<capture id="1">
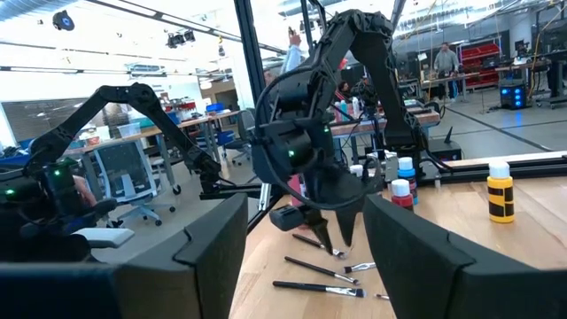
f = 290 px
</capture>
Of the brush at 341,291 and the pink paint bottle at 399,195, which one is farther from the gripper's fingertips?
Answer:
The pink paint bottle
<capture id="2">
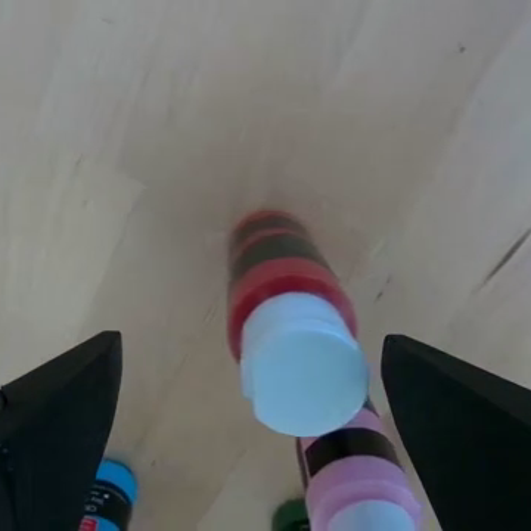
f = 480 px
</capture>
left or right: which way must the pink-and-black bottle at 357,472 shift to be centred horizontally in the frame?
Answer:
Left
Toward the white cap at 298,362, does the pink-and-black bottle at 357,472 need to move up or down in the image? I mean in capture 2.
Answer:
Up
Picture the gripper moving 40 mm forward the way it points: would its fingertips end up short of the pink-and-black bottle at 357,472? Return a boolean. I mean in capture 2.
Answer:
False
